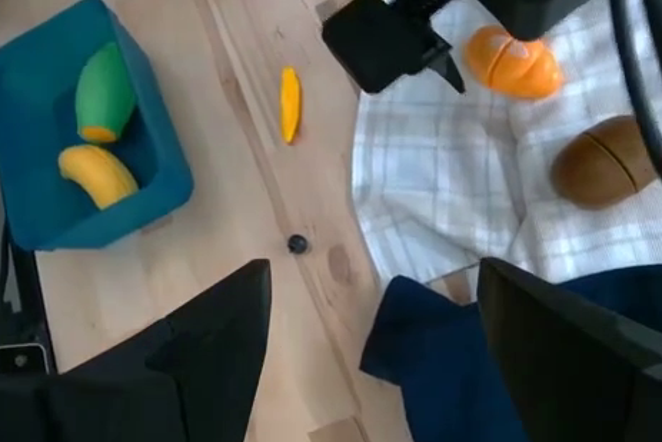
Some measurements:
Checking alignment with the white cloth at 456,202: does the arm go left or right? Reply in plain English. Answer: Right, as far as I can tell.
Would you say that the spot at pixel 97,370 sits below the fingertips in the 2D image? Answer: Yes.
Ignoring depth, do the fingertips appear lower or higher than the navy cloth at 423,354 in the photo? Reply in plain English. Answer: The fingertips are higher in the photo.
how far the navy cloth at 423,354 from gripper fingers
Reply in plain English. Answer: Around 19.1 cm to the navy cloth at 423,354.
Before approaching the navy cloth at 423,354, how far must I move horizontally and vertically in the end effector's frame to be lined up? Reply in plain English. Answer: The in-plane displacement from the gripper axis to the navy cloth at 423,354 amounts to 4.2 cm right and 13.1 cm down.
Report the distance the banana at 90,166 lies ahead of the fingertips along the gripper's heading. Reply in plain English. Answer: Roughly 26.2 cm.
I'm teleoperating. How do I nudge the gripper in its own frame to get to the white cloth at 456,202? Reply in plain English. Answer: It's 7.6 cm right, 6.5 cm down and 21.6 cm forward.
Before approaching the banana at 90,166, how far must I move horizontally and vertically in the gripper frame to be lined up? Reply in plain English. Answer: The alignment correction needed for the banana at 90,166 in the gripper's own frame is 21.1 cm left and 5.2 cm down.
